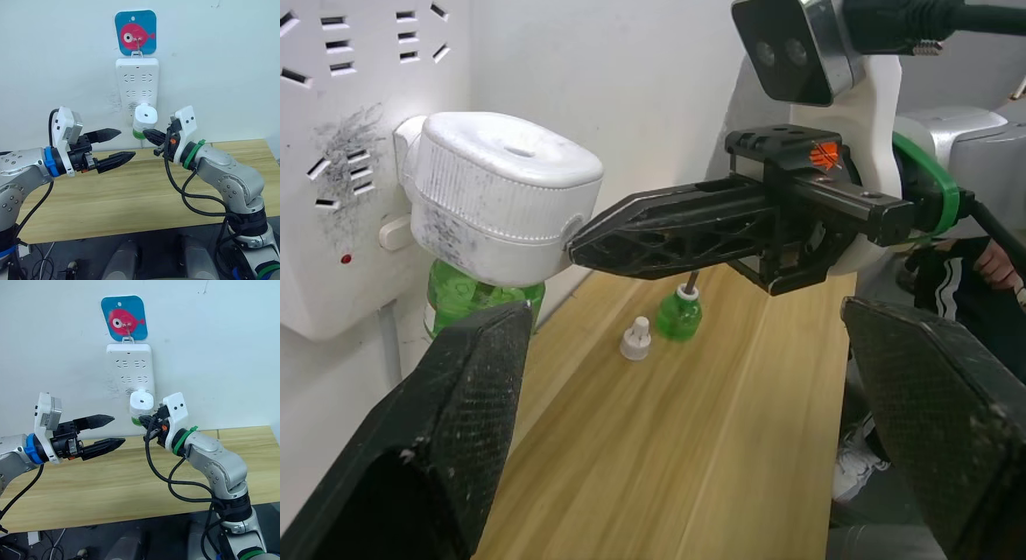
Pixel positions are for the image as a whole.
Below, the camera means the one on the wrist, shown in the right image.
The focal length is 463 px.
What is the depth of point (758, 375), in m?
0.45
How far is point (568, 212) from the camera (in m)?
0.14
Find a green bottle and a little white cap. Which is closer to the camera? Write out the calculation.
Green bottle: at (473, 298), depth ≈ 14.8 cm
Little white cap: at (636, 338), depth ≈ 43.2 cm
Depths: 14.8 < 43.2
Closer: green bottle
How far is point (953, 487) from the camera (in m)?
0.07
